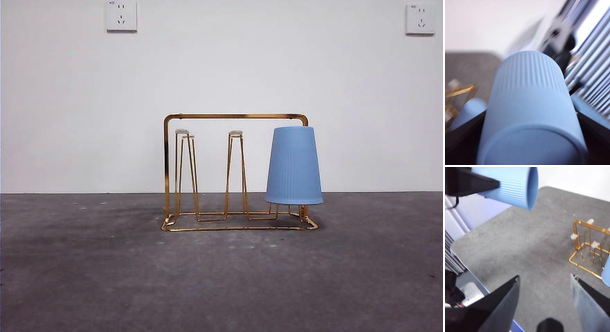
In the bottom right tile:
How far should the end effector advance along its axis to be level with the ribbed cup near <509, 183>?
17.3 centimetres
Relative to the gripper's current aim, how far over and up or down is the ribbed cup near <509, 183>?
left by 6.3 centimetres; up by 7.9 centimetres
